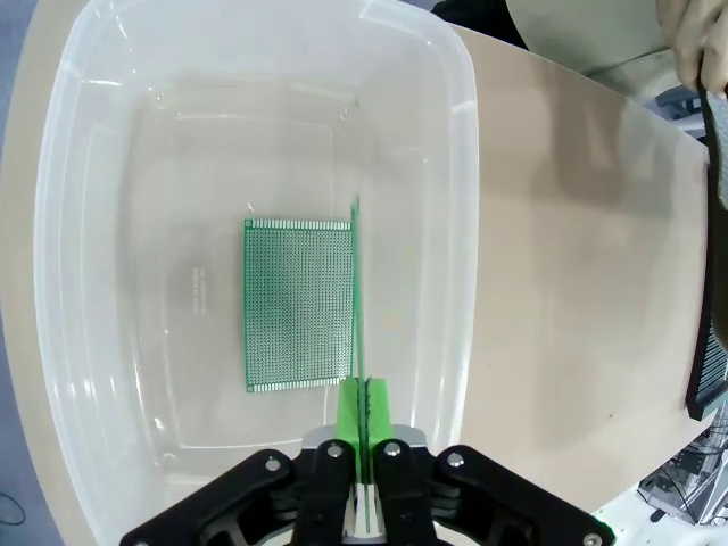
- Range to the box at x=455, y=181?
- 21.2 centimetres
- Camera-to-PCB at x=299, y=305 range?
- 28.1 centimetres
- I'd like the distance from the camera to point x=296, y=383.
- 28.7 centimetres
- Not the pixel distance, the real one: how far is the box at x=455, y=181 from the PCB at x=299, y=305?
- 13.6 centimetres
